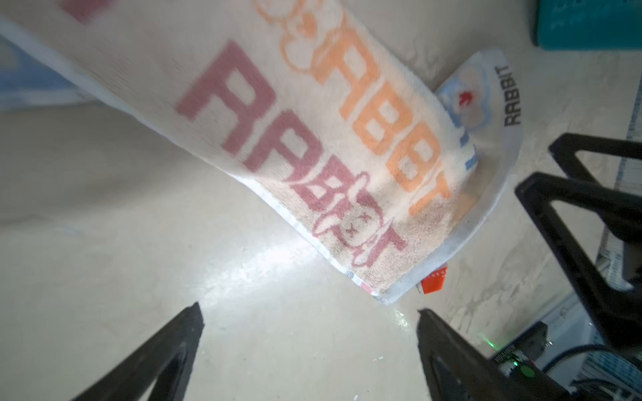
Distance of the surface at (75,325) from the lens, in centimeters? 13.5 cm.
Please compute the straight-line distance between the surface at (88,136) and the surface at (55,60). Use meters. 0.033 m.
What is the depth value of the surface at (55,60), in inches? 4.2 in.
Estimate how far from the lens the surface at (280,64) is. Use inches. 5.3 in.
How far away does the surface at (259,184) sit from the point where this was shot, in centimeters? 15.2 cm.
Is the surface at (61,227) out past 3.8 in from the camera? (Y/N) Y.
